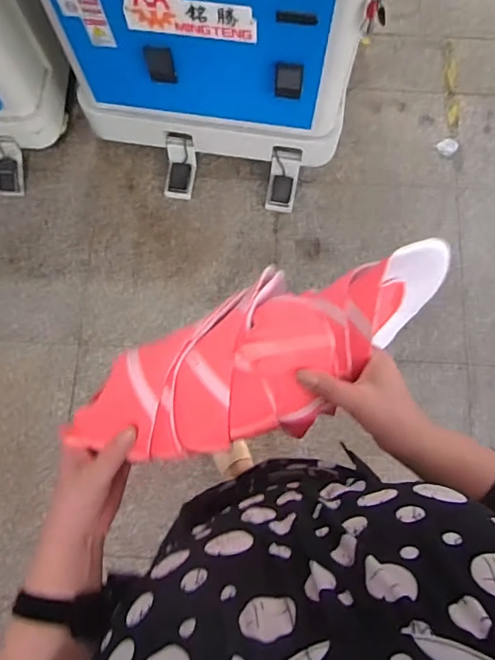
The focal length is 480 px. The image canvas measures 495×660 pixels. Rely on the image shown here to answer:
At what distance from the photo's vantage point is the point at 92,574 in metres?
0.445

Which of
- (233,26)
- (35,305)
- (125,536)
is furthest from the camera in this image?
(35,305)

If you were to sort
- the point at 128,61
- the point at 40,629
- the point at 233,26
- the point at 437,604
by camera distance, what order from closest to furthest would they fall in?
the point at 437,604, the point at 40,629, the point at 233,26, the point at 128,61

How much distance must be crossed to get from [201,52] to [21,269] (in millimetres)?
894

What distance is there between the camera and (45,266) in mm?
1599

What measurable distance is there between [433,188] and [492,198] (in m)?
0.202

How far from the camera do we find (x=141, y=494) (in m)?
1.430

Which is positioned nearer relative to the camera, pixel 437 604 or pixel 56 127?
pixel 437 604

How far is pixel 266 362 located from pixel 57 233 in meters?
1.421

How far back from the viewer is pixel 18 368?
151.1 cm

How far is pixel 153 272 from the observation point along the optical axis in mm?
1598

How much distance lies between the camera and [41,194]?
1654 millimetres

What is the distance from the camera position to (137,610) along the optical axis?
29.6 centimetres

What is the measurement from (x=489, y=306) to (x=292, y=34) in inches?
41.24

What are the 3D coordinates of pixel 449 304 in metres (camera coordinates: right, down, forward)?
(0.653, -0.084, 1.553)

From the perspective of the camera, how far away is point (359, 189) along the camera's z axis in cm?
168.3

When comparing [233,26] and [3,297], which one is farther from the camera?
[3,297]

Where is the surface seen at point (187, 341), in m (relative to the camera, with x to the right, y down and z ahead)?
(-0.055, 0.011, 0.439)

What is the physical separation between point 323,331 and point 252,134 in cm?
123.0

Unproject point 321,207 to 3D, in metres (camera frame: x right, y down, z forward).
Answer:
(0.255, -0.423, 1.656)

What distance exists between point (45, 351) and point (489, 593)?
1493 mm

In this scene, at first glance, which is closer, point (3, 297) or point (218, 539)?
point (218, 539)

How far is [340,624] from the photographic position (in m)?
0.244
